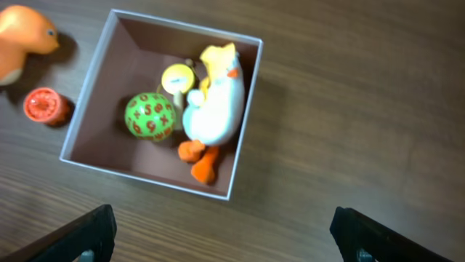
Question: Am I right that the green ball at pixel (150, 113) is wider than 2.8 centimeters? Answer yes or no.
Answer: Yes.

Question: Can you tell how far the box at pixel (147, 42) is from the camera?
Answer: Roughly 34.8 centimeters.

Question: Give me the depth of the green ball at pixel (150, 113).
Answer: Roughly 29.3 centimeters.

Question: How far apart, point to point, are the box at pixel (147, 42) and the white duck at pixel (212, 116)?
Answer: Roughly 16.7 centimeters.

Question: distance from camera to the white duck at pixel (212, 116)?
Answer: Roughly 27.9 centimeters.

